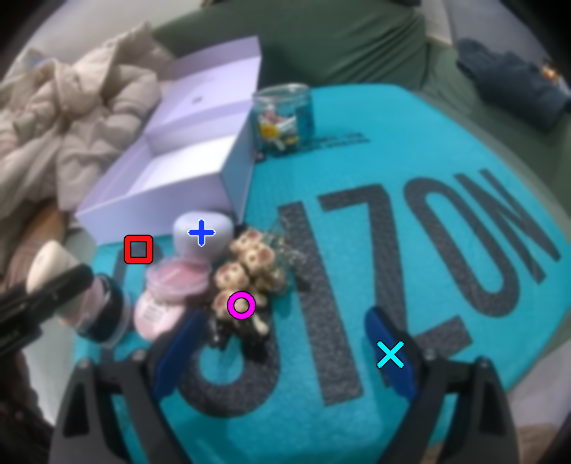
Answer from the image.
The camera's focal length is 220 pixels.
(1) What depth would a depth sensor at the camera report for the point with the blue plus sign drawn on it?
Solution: Around 15.1 cm.
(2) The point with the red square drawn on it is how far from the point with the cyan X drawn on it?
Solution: Around 24.7 cm.
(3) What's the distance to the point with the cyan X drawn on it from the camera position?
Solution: Around 7.7 cm.
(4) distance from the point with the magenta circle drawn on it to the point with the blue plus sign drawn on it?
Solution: Around 6.6 cm.
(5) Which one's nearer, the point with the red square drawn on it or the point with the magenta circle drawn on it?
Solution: The point with the magenta circle drawn on it.
